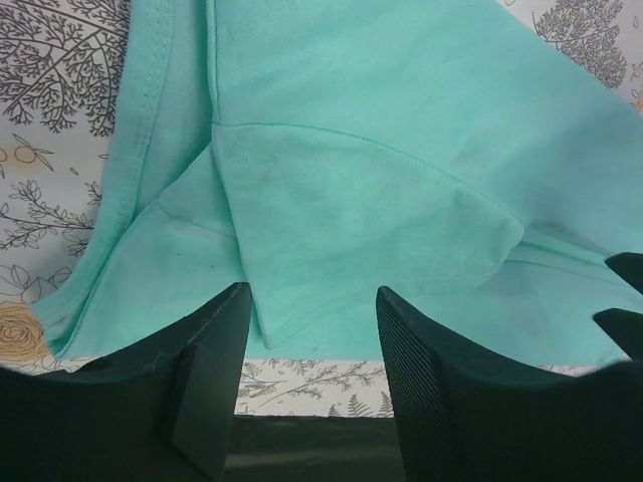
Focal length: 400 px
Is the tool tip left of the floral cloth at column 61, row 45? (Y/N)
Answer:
N
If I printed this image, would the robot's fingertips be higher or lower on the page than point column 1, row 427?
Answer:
higher
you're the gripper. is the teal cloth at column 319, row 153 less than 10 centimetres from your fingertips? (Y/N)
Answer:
Y
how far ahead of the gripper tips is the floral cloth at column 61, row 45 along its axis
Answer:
0.059 metres
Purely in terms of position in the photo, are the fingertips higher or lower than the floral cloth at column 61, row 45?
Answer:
lower
